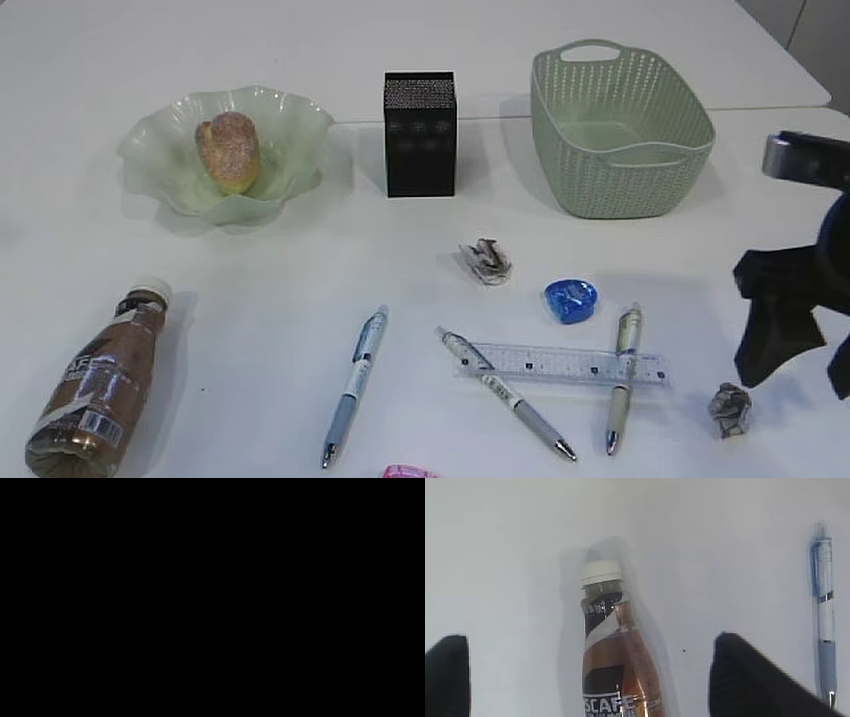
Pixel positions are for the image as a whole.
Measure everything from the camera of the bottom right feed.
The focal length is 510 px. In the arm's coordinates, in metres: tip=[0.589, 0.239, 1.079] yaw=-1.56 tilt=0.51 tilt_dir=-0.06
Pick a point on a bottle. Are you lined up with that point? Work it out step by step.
Bottle: at (622, 711)
Going straight down, the gripper lands at: (568, 628)
Offset right in the picture: about 0.036 m
Offset up in the picture: about -0.054 m
Picture right, in the arm's axes = (cos(yaw), sin(yaw)) = (cos(-1.56), sin(-1.56)) = (0.011, -1.000)
Picture up, in the arm's axes = (-sin(yaw), cos(yaw)) = (1.000, 0.011)
Move = offset right * picture right + offset up * picture up = 0.036 * (0.011, -1.000) + (-0.054) * (1.000, 0.011) = (-0.054, -0.037) m
New position = tip + move = (0.589, 0.239) + (-0.054, -0.037) = (0.535, 0.202) m
Distance to move = sqrt((-0.054)^2 + (-0.037)^2) = 0.065 m
Lined up (within 0.02 m)? 0.065 >= 0.02, so no
